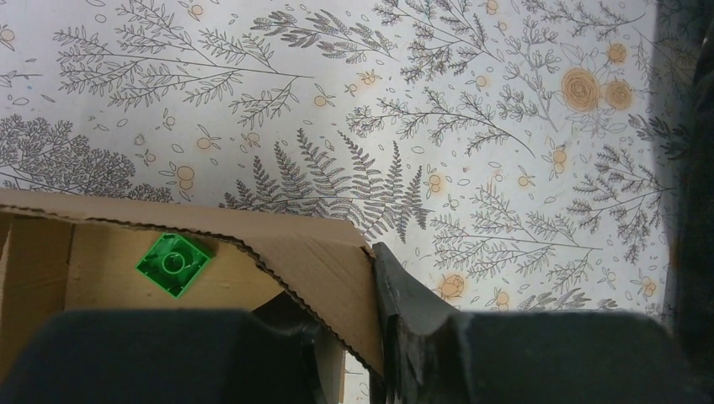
### At what distance from the camera does the spot at [2, 158] appear in m? Roughly is fine.
About 0.23m

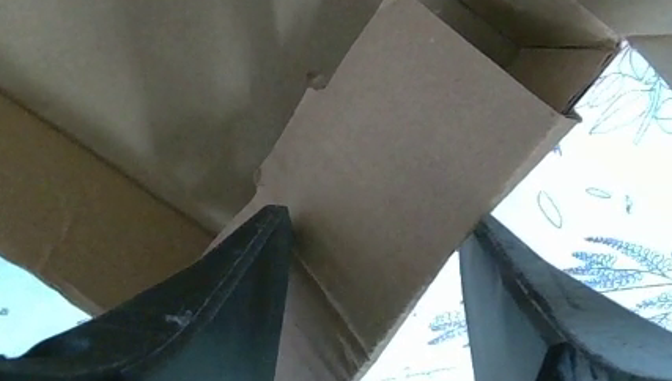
### At what distance from the camera does the spot at [63, 63] appear in m? Roughly is fine.
About 0.17m

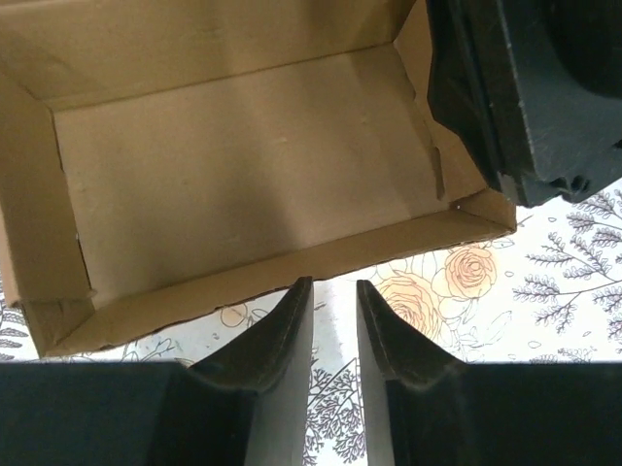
### At what distance from the camera does the spot at [202, 149] appear in m? Roughly is fine.
About 0.20m

